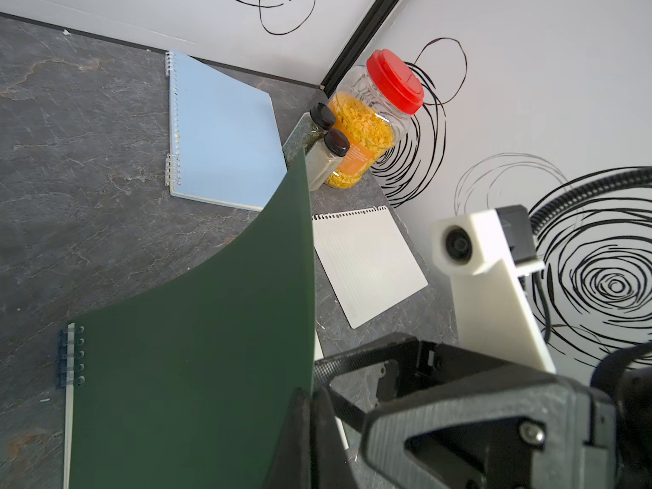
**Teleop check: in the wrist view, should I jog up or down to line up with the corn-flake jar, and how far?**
Offset is 0.067 m up.

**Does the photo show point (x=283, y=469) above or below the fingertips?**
In the photo, point (x=283, y=469) is below the fingertips.

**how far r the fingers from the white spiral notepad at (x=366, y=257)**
I'd put it at 0.438 m.

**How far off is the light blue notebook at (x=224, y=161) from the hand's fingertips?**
Distance is 0.388 m.

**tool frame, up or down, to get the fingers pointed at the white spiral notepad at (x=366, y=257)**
It's down in the gripper's frame.

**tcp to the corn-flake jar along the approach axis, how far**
The corn-flake jar is 0.419 m ahead.

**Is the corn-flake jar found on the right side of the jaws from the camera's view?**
yes

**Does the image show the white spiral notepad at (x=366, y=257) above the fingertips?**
Yes.

